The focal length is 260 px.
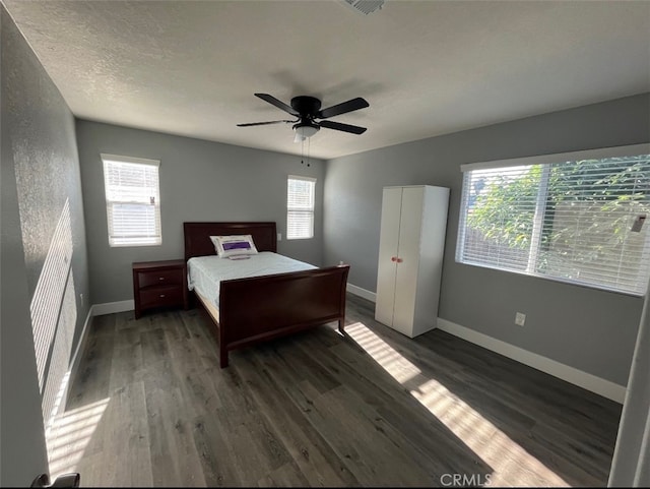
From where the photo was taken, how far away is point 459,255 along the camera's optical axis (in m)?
3.16

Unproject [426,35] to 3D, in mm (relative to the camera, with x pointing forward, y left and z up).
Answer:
(1453, -571, 1183)

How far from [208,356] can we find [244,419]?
5.43 ft

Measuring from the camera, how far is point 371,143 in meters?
3.84

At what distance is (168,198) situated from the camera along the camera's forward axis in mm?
3674

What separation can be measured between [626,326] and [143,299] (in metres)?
4.91

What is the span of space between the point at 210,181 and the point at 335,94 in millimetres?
2589

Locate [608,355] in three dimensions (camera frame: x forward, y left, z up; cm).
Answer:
(214, -237, -92)

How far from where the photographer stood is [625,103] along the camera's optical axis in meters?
2.03

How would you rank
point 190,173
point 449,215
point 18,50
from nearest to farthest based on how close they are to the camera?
point 18,50, point 449,215, point 190,173

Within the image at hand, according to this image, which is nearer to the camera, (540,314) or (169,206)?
(540,314)

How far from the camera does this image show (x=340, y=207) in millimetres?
4875

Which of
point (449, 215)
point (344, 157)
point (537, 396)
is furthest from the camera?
point (344, 157)

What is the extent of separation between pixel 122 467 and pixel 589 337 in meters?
3.24

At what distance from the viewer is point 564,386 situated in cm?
223

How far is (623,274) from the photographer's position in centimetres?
208

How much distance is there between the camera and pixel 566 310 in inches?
92.7

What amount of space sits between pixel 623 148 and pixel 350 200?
10.6ft

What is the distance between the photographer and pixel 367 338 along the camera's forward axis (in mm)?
2992

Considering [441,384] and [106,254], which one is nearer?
[441,384]

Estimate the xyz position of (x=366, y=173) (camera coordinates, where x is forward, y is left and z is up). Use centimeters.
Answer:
(433, -69, 120)

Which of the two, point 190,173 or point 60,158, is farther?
point 190,173

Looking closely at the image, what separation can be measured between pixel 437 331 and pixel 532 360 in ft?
3.13
